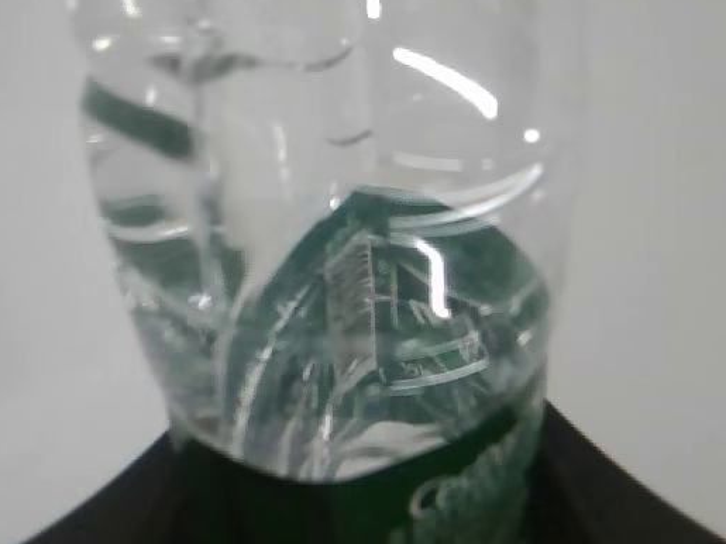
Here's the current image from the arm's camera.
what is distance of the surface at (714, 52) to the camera Depth: 24.7 cm.
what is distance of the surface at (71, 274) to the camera Depth: 23.0 cm.
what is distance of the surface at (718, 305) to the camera Depth: 25.1 cm.
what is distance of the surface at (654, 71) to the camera Depth: 24.6 cm.
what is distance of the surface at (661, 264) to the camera Depth: 24.9 cm.
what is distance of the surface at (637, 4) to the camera Depth: 24.5 cm.
